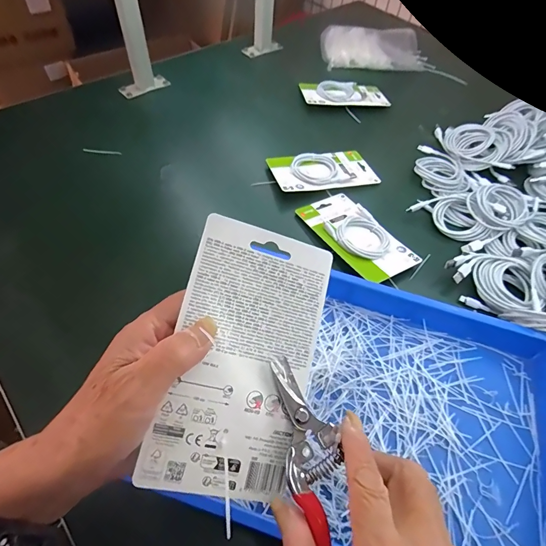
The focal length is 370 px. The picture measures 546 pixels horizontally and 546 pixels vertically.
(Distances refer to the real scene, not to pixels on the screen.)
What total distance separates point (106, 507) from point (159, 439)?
6.78 inches

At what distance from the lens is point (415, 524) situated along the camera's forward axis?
203 mm

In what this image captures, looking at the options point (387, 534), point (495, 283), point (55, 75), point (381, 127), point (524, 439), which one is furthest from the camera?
point (55, 75)

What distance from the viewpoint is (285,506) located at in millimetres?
235

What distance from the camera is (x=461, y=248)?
1.757ft

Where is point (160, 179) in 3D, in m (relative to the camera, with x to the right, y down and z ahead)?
(-0.182, -0.151, 0.590)

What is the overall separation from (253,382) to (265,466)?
56 mm

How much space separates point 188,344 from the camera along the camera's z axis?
8.79 inches

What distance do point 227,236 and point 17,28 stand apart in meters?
1.703

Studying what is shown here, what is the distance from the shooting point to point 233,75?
2.409 ft

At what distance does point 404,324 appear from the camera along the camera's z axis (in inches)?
18.18

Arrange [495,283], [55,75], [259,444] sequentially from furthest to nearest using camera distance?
[55,75], [495,283], [259,444]

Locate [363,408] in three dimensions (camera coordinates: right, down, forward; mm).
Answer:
(99, 148, 400)

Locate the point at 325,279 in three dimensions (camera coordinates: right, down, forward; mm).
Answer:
(40, 5, 277)

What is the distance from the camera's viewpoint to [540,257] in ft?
1.604

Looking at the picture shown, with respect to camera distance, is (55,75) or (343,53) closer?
(343,53)

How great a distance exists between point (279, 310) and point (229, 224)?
7.0cm

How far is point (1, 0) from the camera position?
123.9 centimetres

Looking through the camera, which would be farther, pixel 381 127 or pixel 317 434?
pixel 381 127

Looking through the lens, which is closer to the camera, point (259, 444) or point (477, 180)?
point (259, 444)

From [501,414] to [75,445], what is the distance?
0.421 meters

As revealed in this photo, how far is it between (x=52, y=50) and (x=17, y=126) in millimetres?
1229

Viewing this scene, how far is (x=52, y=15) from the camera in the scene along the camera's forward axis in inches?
55.39
